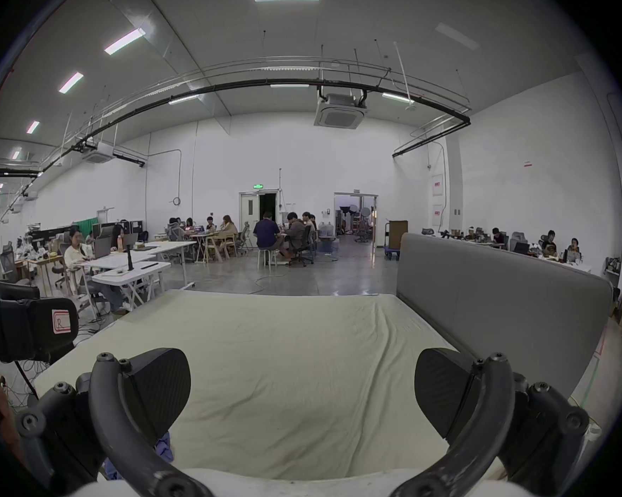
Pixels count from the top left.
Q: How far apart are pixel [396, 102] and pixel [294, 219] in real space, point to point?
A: ~5.42 m
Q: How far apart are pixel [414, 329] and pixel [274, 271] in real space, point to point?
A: ~3.47 m
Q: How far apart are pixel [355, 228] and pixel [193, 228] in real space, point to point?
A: ~5.84 m
